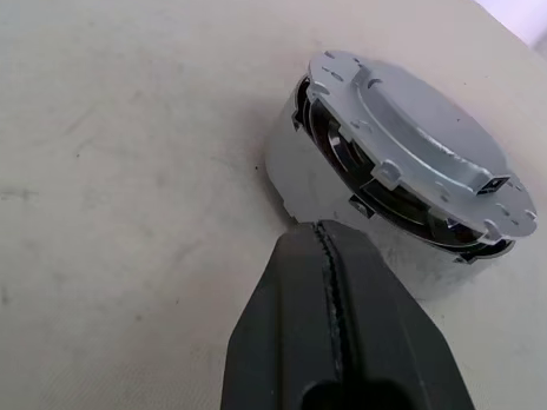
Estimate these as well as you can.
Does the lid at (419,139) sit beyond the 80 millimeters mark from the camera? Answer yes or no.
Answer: yes
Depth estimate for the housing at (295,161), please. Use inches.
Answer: ~6.0 inches
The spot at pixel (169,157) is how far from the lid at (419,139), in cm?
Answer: ~8.3 centimeters
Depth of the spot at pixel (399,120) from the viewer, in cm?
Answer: ~15.2 centimeters
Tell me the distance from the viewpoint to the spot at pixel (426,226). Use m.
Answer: ~0.136 meters
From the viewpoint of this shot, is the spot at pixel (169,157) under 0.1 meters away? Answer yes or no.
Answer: no
